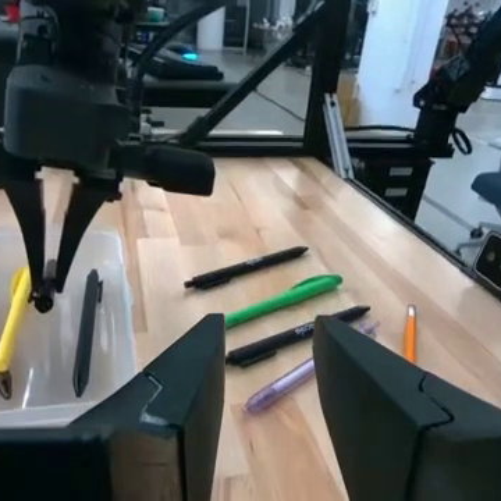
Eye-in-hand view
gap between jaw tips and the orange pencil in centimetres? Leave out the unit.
31.0
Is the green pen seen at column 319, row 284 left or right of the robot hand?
right
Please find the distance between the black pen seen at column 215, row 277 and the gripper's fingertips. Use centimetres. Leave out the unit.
31.1
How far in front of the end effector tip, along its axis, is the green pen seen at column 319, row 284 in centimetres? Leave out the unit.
28.5
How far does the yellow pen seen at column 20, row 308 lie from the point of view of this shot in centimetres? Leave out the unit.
32.4
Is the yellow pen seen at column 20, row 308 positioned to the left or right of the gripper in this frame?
left
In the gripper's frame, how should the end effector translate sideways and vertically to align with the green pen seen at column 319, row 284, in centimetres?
right: 7.1, down: 11.3
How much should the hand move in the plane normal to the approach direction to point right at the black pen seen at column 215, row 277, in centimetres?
left: 2.5, down: 10.8
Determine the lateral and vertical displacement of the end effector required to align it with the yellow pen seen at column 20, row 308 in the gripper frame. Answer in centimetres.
left: 16.2, down: 9.2
